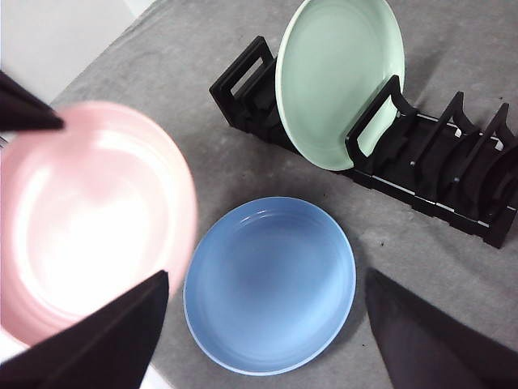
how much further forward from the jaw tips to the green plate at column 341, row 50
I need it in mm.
Projected onto the approach axis, the distance from the fingertips to the green plate at column 341, row 50 comes to 339 millimeters.
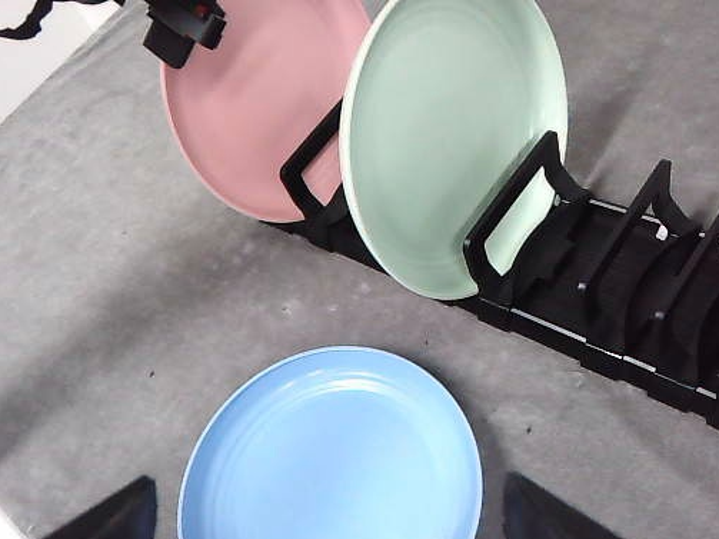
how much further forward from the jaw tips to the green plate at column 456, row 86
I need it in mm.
Projected onto the approach axis, the distance from the fingertips to the green plate at column 456, row 86 comes to 341 millimeters.
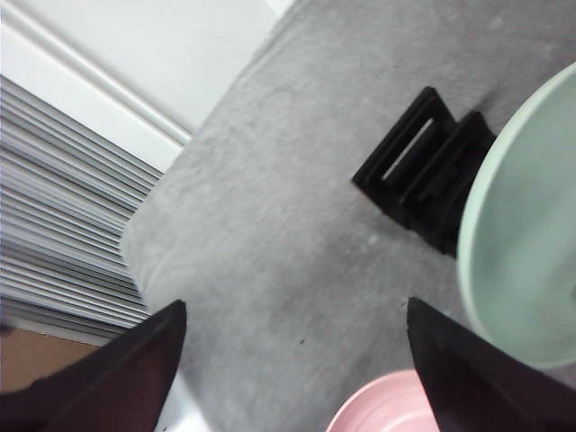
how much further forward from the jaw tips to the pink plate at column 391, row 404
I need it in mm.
Projected onto the approach axis, the distance from the fingertips to the pink plate at column 391, row 404 comes to 162 millimeters.
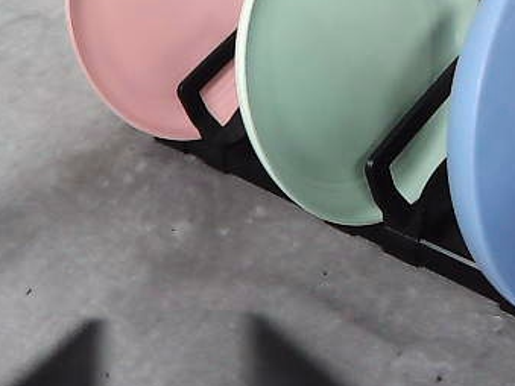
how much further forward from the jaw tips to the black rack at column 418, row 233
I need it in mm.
Projected onto the approach axis, the distance from the fingertips to the black rack at column 418, row 233 comes to 268 millimeters.
